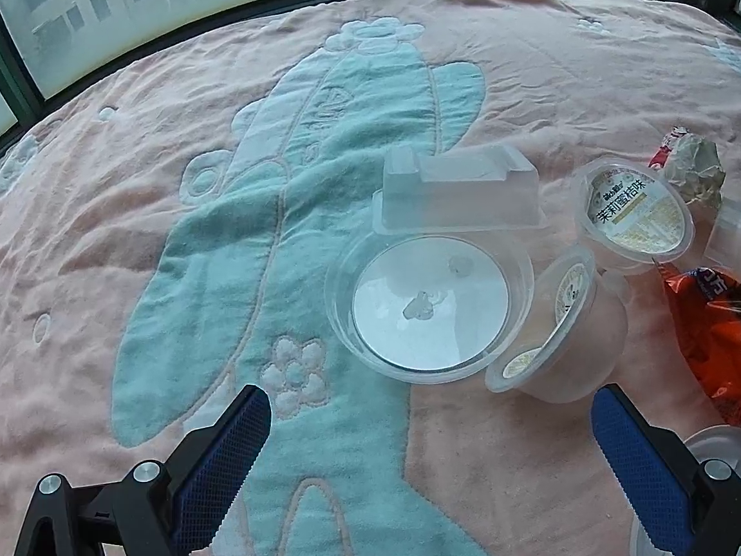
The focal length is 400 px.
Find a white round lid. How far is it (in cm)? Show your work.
Pixel: (433, 299)
Edges: (352, 303), (509, 303)
Apparent span = 509 − 352 = 157 px
True span ≈ 7.7 cm
Depth = focal length × true span ÷ apparent span = 400 × 7.7 ÷ 157 = 19.6 cm
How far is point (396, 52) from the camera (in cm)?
32.3
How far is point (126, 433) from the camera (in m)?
0.154
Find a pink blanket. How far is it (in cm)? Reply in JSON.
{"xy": [587, 75], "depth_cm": 30.2}
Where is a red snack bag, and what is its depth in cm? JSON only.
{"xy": [712, 308], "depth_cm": 13.3}
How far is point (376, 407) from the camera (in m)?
0.166
